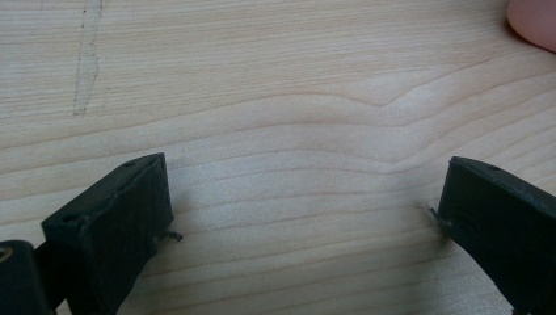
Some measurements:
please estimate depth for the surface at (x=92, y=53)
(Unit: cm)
about 12.4 cm

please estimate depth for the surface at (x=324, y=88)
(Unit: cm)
about 11.8 cm

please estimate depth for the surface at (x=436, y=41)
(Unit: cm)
about 13.0 cm

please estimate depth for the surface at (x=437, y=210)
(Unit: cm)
about 9.7 cm

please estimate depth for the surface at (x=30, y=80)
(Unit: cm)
about 11.7 cm

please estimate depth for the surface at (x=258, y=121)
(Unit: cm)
about 11.1 cm

